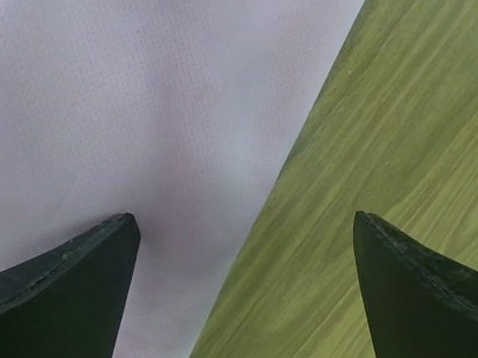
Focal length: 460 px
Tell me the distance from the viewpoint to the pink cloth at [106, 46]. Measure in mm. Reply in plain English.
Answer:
The image puts the pink cloth at [106, 46] at a depth of 135 millimetres.
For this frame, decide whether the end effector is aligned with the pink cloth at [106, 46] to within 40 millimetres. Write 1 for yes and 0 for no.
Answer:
0
